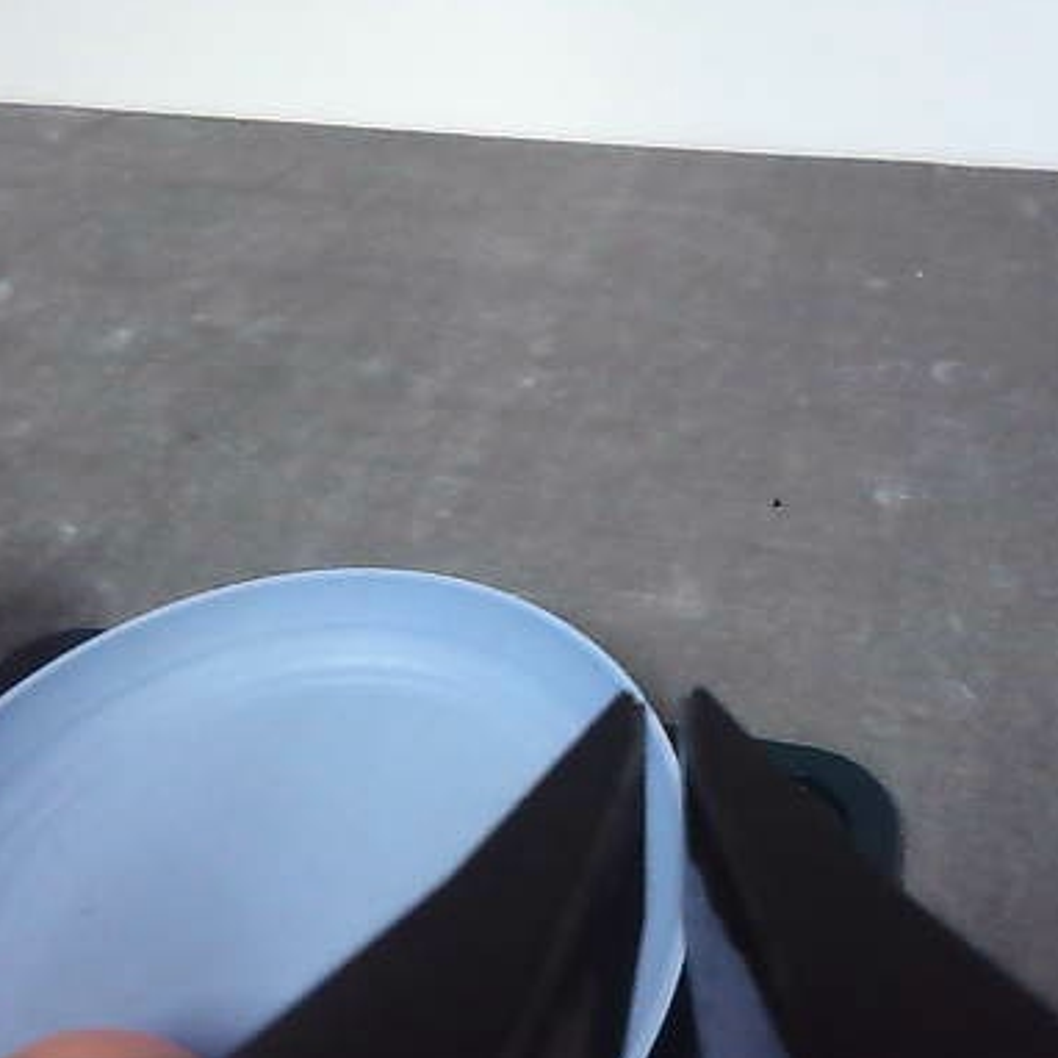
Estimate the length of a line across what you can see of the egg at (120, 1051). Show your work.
Real size ≈ 3.5 cm
Opposite edges: (18, 1051), (189, 1051)
Size in pixels = 189 − 18 = 171 px
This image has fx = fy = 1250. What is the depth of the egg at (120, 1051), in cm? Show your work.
Depth = focal length × real size ÷ size in pixels = 1250 × 3.5 ÷ 171 = 25.6 cm
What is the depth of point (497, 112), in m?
0.704
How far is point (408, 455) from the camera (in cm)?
47.3
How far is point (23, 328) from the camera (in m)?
0.553
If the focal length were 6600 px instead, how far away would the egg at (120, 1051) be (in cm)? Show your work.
Depth = focal length × real size ÷ size in pixels = 6600 × 3.5 ÷ 171 = 135.1 cm
